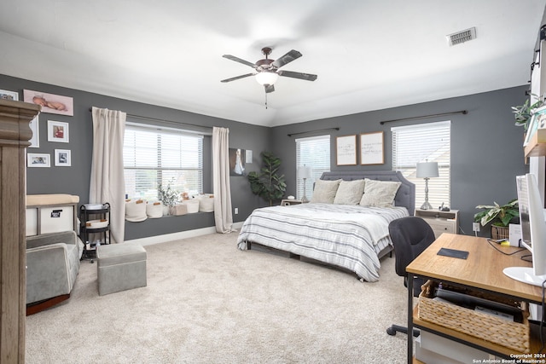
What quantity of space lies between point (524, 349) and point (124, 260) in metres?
3.02

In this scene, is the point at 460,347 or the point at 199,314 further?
the point at 199,314

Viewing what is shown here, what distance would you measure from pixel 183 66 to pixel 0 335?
3804mm

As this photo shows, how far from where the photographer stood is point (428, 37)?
2953mm

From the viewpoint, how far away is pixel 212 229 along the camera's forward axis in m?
5.61

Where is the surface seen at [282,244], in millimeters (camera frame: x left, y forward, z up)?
(-135, 3742, -857)

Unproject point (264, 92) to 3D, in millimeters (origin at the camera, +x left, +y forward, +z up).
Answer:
(165, 5004, 1648)

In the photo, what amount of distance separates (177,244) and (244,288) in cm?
229

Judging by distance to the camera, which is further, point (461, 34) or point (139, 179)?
point (139, 179)

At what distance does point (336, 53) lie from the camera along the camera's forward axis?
3.34 meters

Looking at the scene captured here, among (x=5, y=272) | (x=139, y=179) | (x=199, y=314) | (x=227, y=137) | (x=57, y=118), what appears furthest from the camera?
(x=227, y=137)

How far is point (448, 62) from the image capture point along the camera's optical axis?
11.9 ft

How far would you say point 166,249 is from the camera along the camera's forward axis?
14.3ft

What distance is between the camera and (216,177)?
5484 mm

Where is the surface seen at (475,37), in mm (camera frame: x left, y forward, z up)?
(-2165, 2906, 1549)

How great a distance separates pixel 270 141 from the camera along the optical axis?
22.8 feet

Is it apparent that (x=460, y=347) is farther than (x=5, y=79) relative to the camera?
No

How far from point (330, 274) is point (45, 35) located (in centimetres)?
411

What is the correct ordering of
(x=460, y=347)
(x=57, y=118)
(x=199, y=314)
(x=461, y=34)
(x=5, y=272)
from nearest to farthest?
(x=5, y=272) → (x=460, y=347) → (x=199, y=314) → (x=461, y=34) → (x=57, y=118)

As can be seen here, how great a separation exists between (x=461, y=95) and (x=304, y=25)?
3.10m

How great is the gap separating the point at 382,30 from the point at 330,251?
8.13ft

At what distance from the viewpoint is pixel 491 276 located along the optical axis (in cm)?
128

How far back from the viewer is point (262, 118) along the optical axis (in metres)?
6.38
